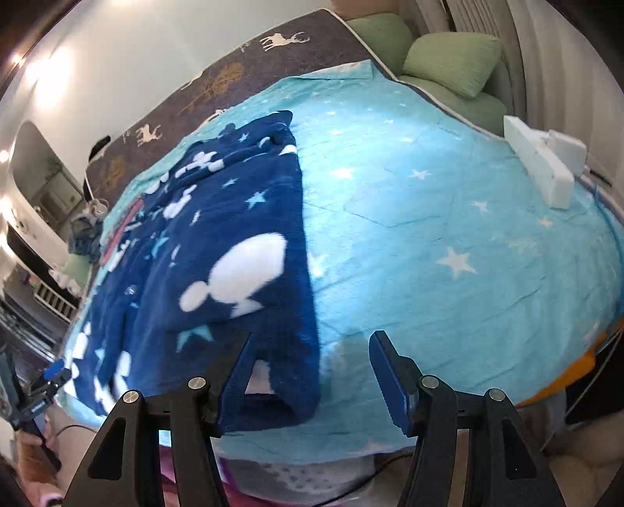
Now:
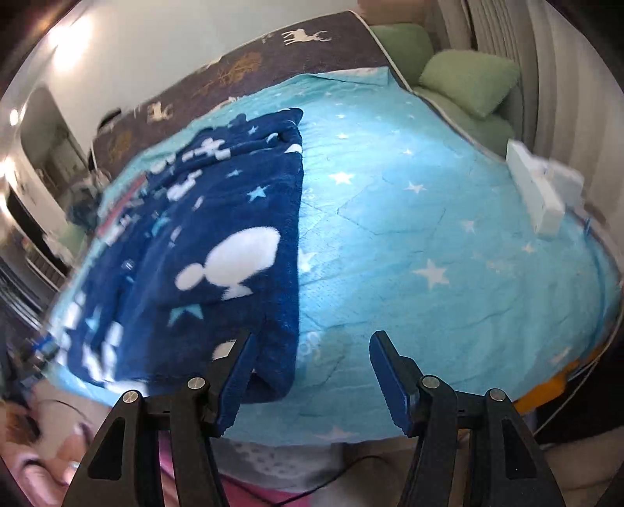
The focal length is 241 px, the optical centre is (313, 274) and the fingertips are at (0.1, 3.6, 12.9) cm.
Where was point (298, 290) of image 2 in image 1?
[312, 297]
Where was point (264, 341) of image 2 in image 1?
[282, 359]
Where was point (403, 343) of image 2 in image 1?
[435, 341]
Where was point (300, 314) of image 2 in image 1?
[318, 324]
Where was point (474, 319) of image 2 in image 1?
[506, 305]
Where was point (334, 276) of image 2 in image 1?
[351, 277]
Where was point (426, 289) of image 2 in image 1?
[452, 279]
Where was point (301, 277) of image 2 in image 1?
[314, 283]
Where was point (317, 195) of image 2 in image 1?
[320, 194]
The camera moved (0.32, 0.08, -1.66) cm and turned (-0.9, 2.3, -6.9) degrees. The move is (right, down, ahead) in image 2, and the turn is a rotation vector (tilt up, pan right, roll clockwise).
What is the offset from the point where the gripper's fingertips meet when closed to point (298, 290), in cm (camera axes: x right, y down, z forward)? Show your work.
In image 1: (312, 297)
Lens distortion: small
With the camera's turn undone = (312, 297) rotated by (0.9, -2.3, 6.9) degrees = (300, 292)
Shift in x = 300 - 298 = 2 px, too small to triangulate
Estimated depth ≈ 17.6 cm
Right of the camera = (x - centre x) · depth / focal length = (298 - 313) · 17.6 / 241 = -1.1 cm
Down from the camera = (y - centre y) · depth / focal length = (290 - 274) · 17.6 / 241 = 1.2 cm
From the fingertips = (right, down, depth) - fingertips = (-1.1, 1.2, 17.6) - (0.1, 3.6, 12.9) = (-1.2, -2.4, 4.7) cm
Would the fingertips close on that exact spot? no
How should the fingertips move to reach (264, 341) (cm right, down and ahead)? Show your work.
In image 1: (282, 359)
Lens distortion: small
With the camera's turn undone = (282, 359) rotated by (0.9, -2.3, 6.9) degrees = (263, 350)
Shift in y = 350 - 341 = 9 px, too small to triangulate
Estimated depth ≈ 14.3 cm
Right of the camera ≈ -3.1 cm
Down from the camera ≈ 4.2 cm
From the fingertips = (right, down, depth) - fingertips = (-3.1, 4.2, 14.3) - (0.1, 3.6, 12.9) = (-3.2, 0.6, 1.4) cm
Would the fingertips close on that exact spot? maybe
